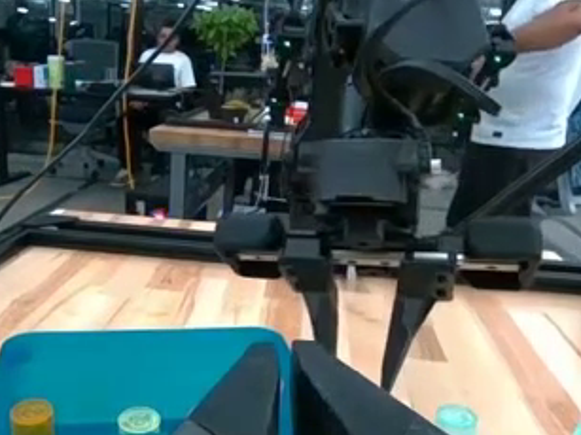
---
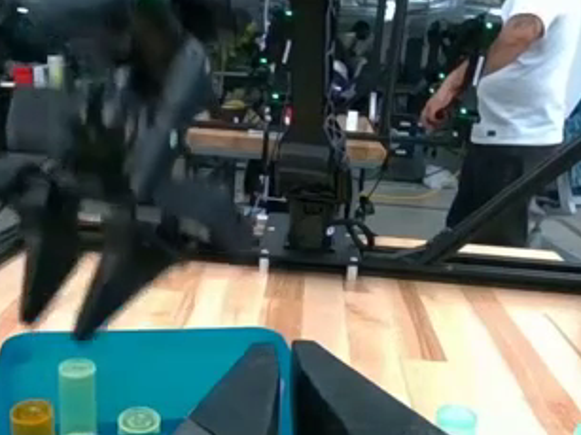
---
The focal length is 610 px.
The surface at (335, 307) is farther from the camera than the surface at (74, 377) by 0.302 metres.
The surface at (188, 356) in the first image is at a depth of 0.415 metres.
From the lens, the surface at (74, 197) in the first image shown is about 3.536 metres away.
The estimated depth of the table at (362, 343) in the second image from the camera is 0.577 metres.
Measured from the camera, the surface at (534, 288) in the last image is 0.762 metres away.
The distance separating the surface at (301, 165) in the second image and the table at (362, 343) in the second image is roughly 0.241 metres.
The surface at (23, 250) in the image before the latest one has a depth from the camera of 0.742 metres.
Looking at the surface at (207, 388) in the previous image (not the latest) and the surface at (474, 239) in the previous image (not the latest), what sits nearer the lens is the surface at (474, 239) in the previous image (not the latest).
